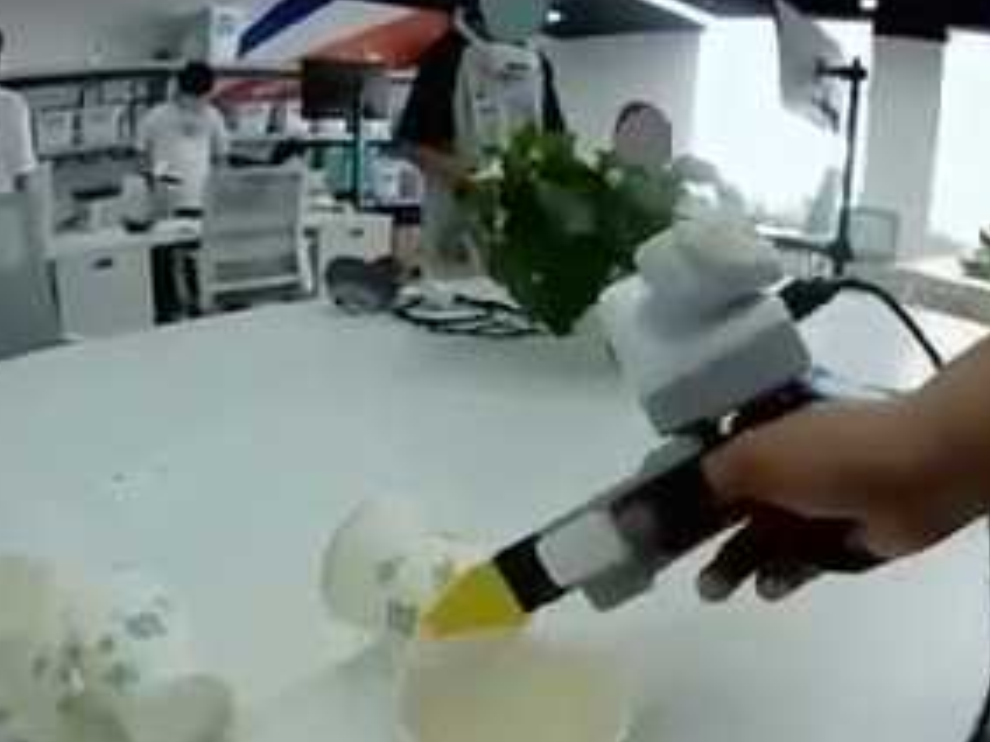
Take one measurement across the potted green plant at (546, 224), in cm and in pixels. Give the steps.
Actual size ≈ 21.4 cm
Edges: (497, 277), (612, 154)
Size in pixels = √((612 - 497)² + (277 - 154)²) = 168 px
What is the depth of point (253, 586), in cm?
43.7
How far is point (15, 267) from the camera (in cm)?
122.3
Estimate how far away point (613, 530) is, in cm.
26.6
